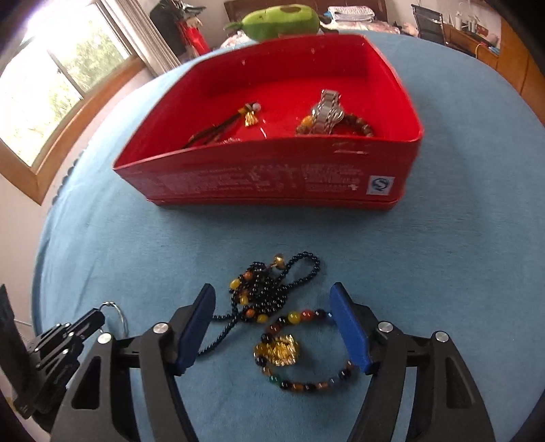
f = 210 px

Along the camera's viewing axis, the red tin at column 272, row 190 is 14.5 cm out.
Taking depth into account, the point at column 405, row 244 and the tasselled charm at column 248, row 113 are 21.4 cm apart.
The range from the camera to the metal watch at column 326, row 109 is 15.9 cm.
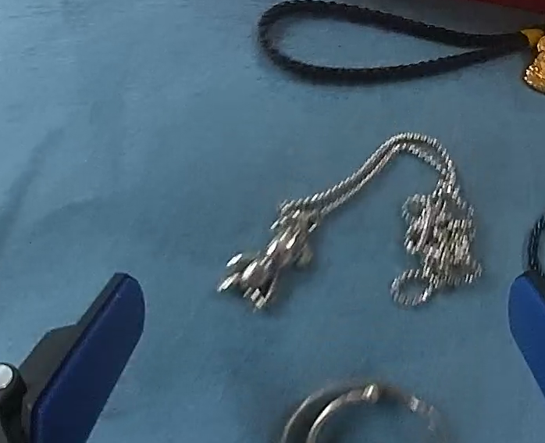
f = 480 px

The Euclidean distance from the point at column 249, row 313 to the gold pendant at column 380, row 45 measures 11.1 cm.
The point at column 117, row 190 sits 15.0 cm from the camera.
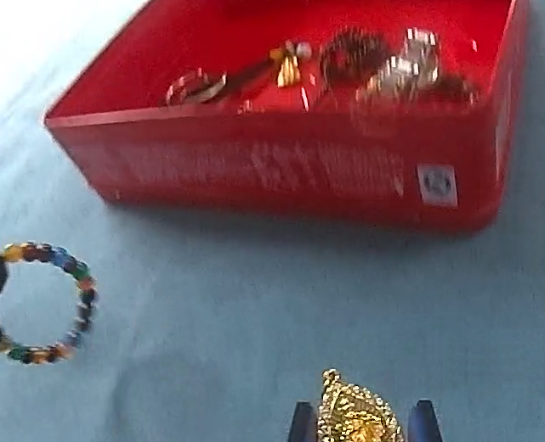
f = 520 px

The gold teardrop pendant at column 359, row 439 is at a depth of 11.9 cm.
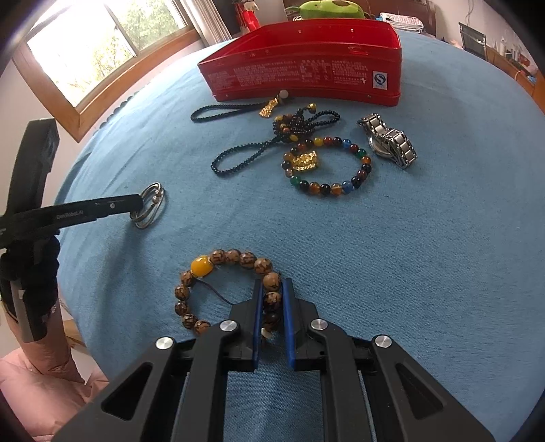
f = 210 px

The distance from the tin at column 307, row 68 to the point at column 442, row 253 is 20.8 cm.
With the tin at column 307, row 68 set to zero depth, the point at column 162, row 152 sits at 6.7 cm.
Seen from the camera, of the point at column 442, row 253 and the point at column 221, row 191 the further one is the point at column 221, row 191.
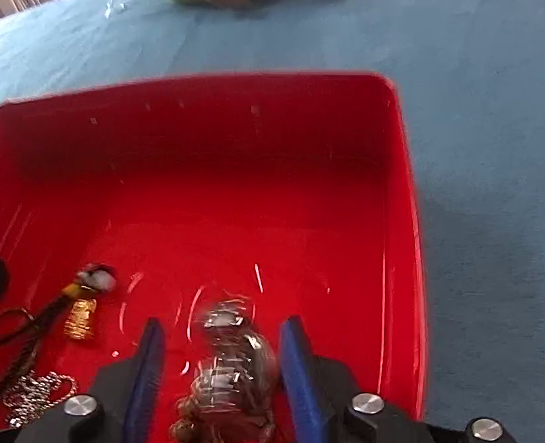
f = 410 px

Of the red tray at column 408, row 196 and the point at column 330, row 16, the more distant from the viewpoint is the point at column 330, row 16.
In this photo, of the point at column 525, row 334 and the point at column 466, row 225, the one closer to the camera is the point at column 525, row 334.
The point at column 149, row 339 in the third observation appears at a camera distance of 24.5 cm.
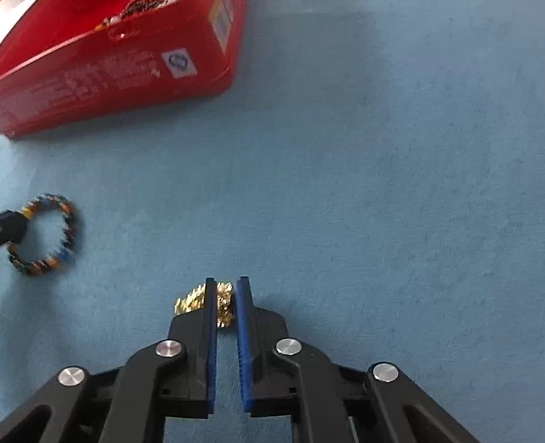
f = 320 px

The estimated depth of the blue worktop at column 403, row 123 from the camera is 15.0 cm.
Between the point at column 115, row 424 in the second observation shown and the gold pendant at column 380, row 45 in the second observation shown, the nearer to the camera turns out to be the point at column 115, row 424 in the second observation shown.
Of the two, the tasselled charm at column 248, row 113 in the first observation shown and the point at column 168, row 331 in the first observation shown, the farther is the tasselled charm at column 248, row 113 in the first observation shown.
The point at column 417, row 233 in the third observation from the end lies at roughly 11.3 cm from the camera.
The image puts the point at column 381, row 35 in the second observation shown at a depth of 17.4 cm.
